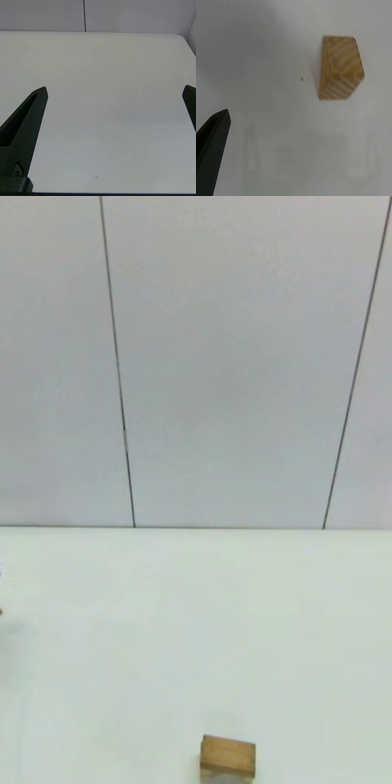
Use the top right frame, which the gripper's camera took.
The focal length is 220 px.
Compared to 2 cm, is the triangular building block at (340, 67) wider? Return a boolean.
true
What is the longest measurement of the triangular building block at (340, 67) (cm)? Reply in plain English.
Maybe 4.8 cm.
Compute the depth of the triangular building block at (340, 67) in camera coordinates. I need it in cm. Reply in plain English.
About 15.8 cm.
